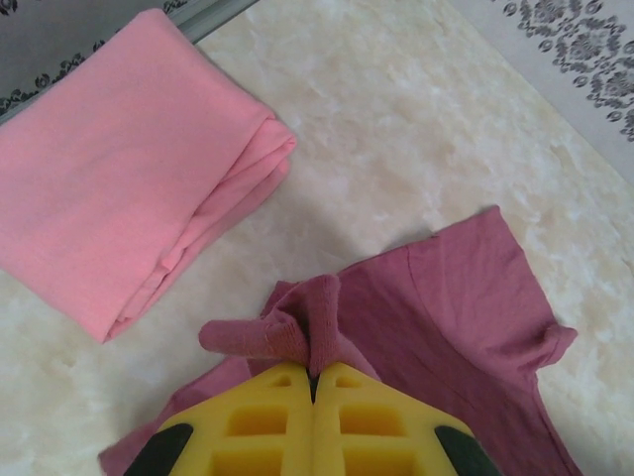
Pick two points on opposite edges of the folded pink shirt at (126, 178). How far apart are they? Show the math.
Actual size ≈ 14.7 cm
Opposite edges: (46, 93), (197, 254)
Size in pixels = √((197 − 46)² + (254 − 93)²) = 221 px
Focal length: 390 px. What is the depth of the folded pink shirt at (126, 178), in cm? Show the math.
Distance = focal length × actual size ÷ size in pixels = 390 × 14.7 ÷ 221 = 25.9 cm
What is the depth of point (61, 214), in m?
0.243
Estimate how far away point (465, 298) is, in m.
0.369
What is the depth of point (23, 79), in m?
0.305
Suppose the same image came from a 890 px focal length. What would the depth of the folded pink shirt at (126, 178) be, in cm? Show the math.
Distance = focal length × actual size ÷ size in pixels = 890 × 14.7 ÷ 221 = 59.2 cm
